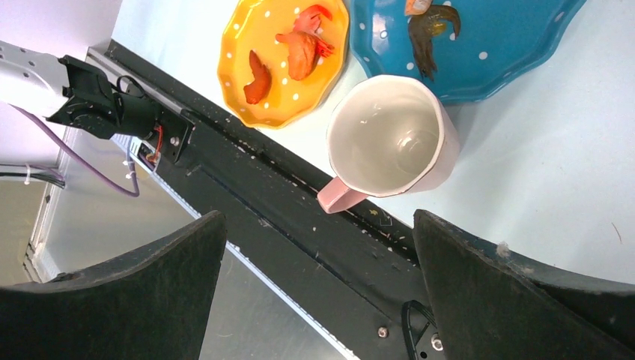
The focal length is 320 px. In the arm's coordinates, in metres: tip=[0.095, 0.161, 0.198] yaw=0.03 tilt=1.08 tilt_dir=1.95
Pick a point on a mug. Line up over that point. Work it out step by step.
Mug: pixel (393, 146)
Going straight down, the gripper lands at: (425, 214)
Error right in the image ≈ -0.022 m
Error up in the image ≈ 0.063 m
Image right, in the arm's axes = (cos(yaw), sin(yaw)) = (cos(0.03), sin(0.03)) = (1.000, 0.030)
Image up, in the arm's axes = (-sin(yaw), cos(yaw)) = (-0.030, 1.000)
Move = error right × image right + error up × image up = -0.022 × (1.000, 0.030) + 0.063 × (-0.030, 1.000) = (-0.024, 0.062) m
Goal = tip + move = (0.095, 0.161) + (-0.024, 0.062) = (0.071, 0.223) m
Distance to move = √((-0.024)² + 0.062²) = 0.066 m
Lined up already (within 0.02 m)? 0.066 ≥ 0.02, so no
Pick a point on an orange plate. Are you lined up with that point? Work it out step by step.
Orange plate: pixel (263, 18)
Going straight down, the gripper lands at: (425, 214)
Error right in the image ≈ -0.196 m
Error up in the image ≈ 0.252 m
Image right, in the arm's axes = (cos(yaw), sin(yaw)) = (cos(0.03), sin(0.03)) = (1.000, 0.030)
Image up, in the arm's axes = (-sin(yaw), cos(yaw)) = (-0.030, 1.000)
Move = error right × image right + error up × image up = -0.196 × (1.000, 0.030) + 0.252 × (-0.030, 1.000) = (-0.204, 0.246) m
Goal = tip + move = (0.095, 0.161) + (-0.204, 0.246) = (-0.109, 0.407) m
Distance to move = √((-0.204)² + 0.246²) = 0.320 m
Lined up (within 0.02 m)? 0.320 ≥ 0.02, so no
